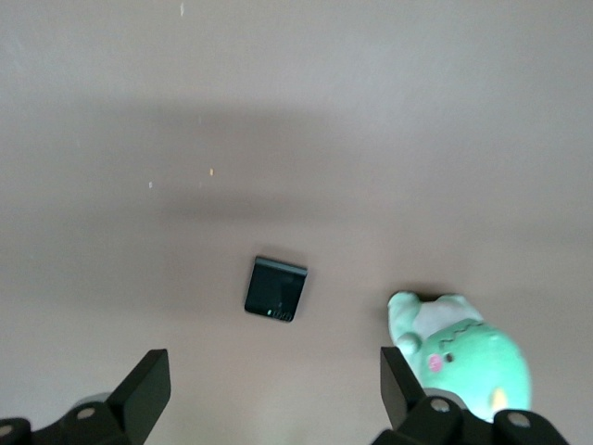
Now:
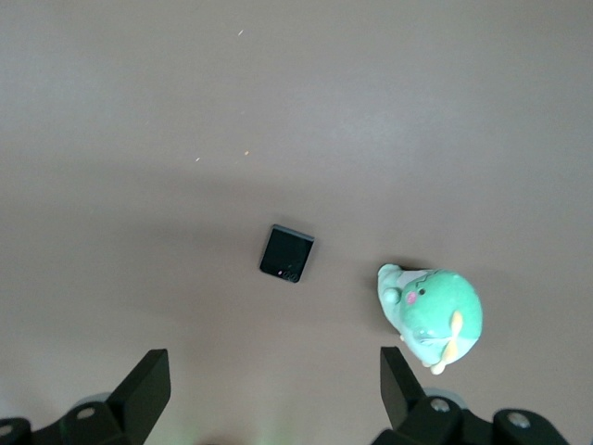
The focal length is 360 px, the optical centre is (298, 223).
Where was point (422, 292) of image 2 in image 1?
[449, 358]
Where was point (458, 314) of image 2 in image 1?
[500, 392]
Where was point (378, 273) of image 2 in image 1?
[388, 303]
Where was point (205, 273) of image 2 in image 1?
[180, 316]
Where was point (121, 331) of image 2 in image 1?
[95, 383]
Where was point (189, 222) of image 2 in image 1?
[151, 260]
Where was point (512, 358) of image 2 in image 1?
[553, 383]
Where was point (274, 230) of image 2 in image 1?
[257, 265]
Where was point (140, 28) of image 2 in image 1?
[41, 12]
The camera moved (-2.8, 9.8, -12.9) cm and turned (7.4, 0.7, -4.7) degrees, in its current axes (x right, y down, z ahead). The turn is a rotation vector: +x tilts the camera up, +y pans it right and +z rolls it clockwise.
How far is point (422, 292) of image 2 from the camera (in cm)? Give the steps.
Same point in image 1: (449, 358)
Lens distortion: small
Without the rotation = (449, 358) rotated by (-7.4, -0.7, 4.7) degrees = (439, 426)
Shift in y = 426 - 292 = 134 px
Pixels from centre = 426 - 223 = 203 px
Depth = (focal length * move down - pixels from centre * move ahead) / shift = (360 * 9.8 - 203 * (-12.9)) / 134 = (3528 - (-2618.7)) / 134 = 6146.7 / 134 = 45.9 cm
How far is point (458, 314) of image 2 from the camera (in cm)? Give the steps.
Same point in image 1: (500, 392)
Lens distortion: small
Without the rotation = (500, 392) rotated by (-7.4, -0.7, 4.7) degrees = (492, 469)
Shift in y = 469 - 314 = 155 px
Pixels from centre = 469 - 223 = 246 px
Depth = (focal length * move down - pixels from centre * move ahead) / shift = (360 * 9.8 - 246 * (-12.9)) / 155 = (3528 - (-3173.4)) / 155 = 6701.4 / 155 = 43.2 cm
